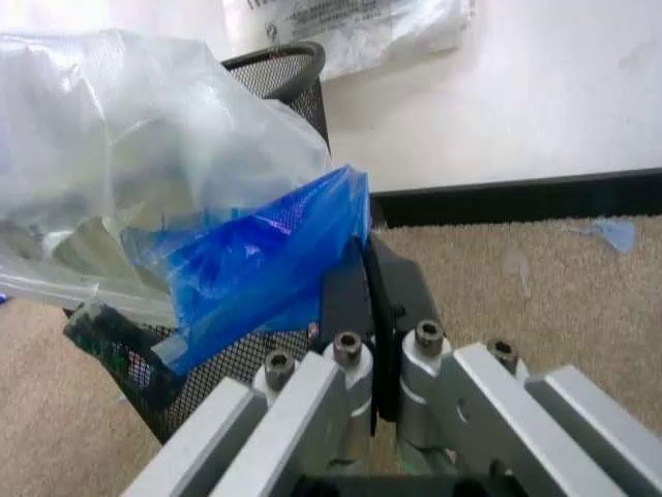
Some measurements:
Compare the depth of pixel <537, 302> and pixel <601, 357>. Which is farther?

pixel <537, 302>

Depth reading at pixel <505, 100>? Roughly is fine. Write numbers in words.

forty-three centimetres

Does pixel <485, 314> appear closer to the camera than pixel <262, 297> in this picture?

no

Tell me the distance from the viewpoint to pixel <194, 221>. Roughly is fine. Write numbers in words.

thirteen centimetres

